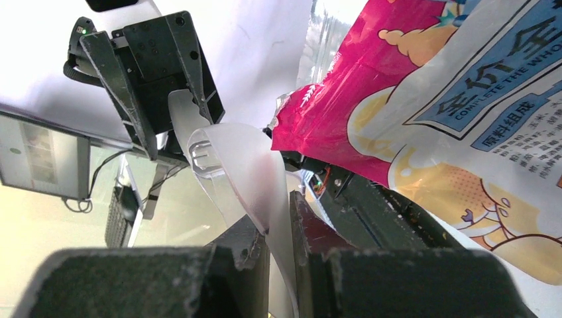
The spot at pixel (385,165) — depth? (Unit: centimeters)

roughly 15.3 cm

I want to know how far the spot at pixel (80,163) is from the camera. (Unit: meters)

roughly 0.700 m

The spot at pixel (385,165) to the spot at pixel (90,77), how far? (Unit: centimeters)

roughly 36.5 cm

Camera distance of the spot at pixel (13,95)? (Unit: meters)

roughly 0.685 m

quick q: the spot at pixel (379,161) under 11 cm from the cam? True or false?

false

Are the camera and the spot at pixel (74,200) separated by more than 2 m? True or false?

false

